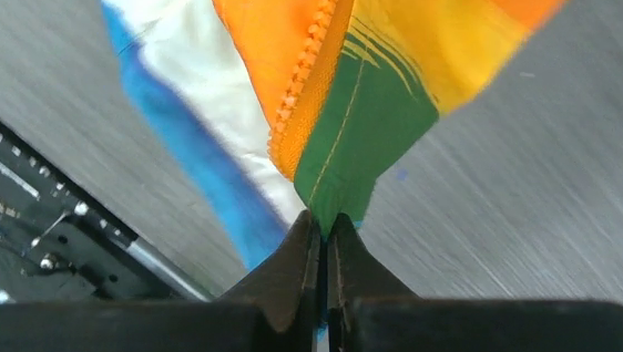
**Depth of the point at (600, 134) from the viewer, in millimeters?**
251 millimeters.

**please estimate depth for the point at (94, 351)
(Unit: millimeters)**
I'd say 33 millimeters.

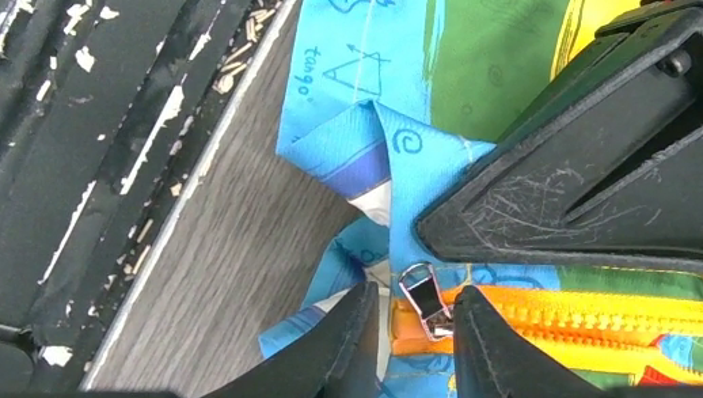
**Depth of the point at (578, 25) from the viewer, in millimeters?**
208 millimeters.

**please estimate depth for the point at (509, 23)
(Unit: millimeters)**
I'd say 202 millimeters.

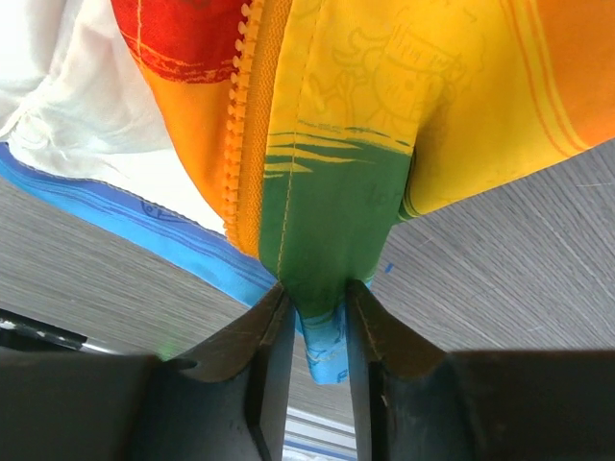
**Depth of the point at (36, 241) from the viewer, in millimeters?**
178 millimeters.

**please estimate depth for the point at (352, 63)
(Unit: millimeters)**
I'd say 93 millimeters.

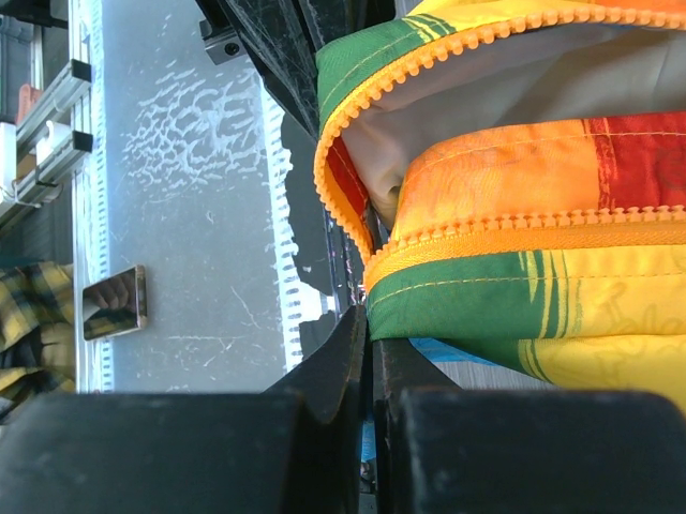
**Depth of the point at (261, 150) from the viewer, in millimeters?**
452 millimeters.

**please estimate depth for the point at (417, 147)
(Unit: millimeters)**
I'd say 139 millimeters.

